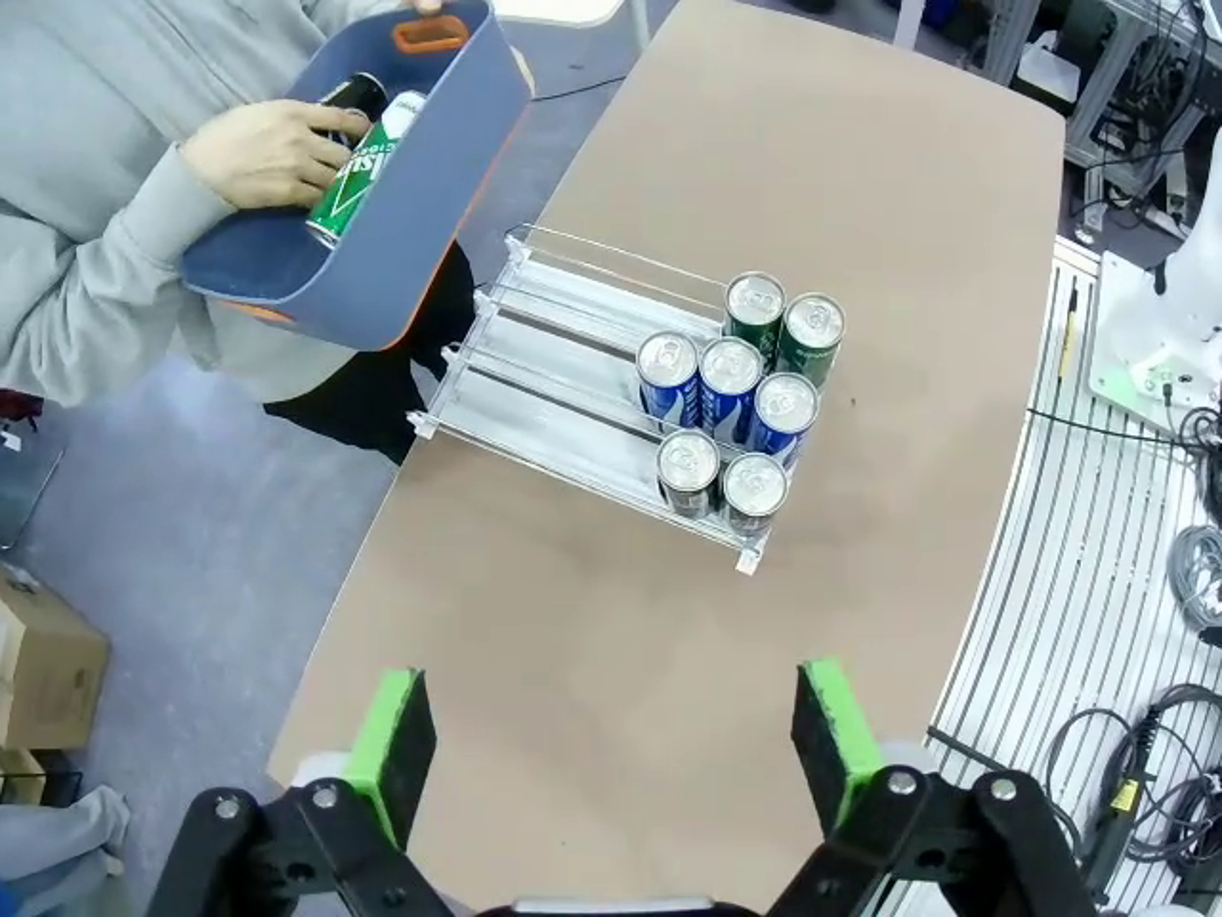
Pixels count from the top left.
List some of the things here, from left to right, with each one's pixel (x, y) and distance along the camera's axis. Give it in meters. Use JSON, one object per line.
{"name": "white wire rack", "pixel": [545, 377], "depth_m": 0.713}
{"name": "blue soda can", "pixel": [667, 363], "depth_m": 0.554}
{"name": "silver soda can", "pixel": [688, 461], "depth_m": 0.547}
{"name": "blue soda can", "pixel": [730, 371], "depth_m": 0.546}
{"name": "silver soda can", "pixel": [755, 486], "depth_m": 0.534}
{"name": "blue soda can", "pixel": [785, 405], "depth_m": 0.531}
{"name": "white wire rack", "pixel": [1075, 610], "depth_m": 0.701}

